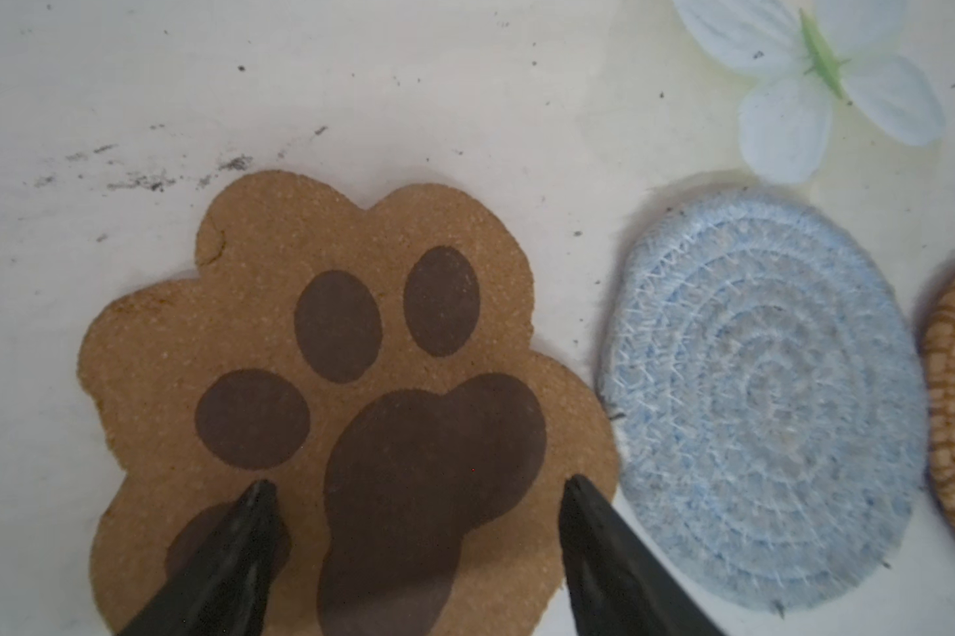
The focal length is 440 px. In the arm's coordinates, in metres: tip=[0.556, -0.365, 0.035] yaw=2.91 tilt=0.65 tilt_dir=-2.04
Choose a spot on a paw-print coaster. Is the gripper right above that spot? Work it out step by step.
Paw-print coaster: at (340, 394)
Going straight down, the gripper lands at: (410, 493)
Offset right in the image: about -0.016 m
Offset up in the image: about 0.022 m
Image right, in the arm's axes = (cos(yaw), sin(yaw)) = (cos(2.91), sin(2.91)) = (-0.973, 0.230)
Image up, in the arm's axes = (-sin(yaw), cos(yaw)) = (-0.230, -0.973)
Move = offset right * image right + offset up * image up = -0.016 * (-0.973, 0.230) + 0.022 * (-0.230, -0.973) = (0.011, -0.025) m
Target = tip + move = (0.556, -0.365) + (0.011, -0.025) = (0.567, -0.390) m
Distance to move = sqrt(0.011^2 + (-0.025)^2) = 0.027 m
Lined up (within 0.02 m)? 0.027 >= 0.02, so no
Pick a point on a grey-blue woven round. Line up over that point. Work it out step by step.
Grey-blue woven round: at (764, 407)
Going straight down, the gripper lands at: (410, 493)
Offset right in the image: about 0.101 m
Offset up in the image: about 0.015 m
Image right, in the arm's axes = (cos(yaw), sin(yaw)) = (cos(2.91), sin(2.91)) = (-0.973, 0.230)
Image up, in the arm's axes = (-sin(yaw), cos(yaw)) = (-0.230, -0.973)
Move = offset right * image right + offset up * image up = 0.101 * (-0.973, 0.230) + 0.015 * (-0.230, -0.973) = (-0.102, 0.009) m
Target = tip + move = (0.556, -0.365) + (-0.102, 0.009) = (0.454, -0.356) m
Distance to move = sqrt((-0.102)^2 + 0.009^2) = 0.102 m
Lined up before the move (within 0.02 m)? 0.102 >= 0.02, so no
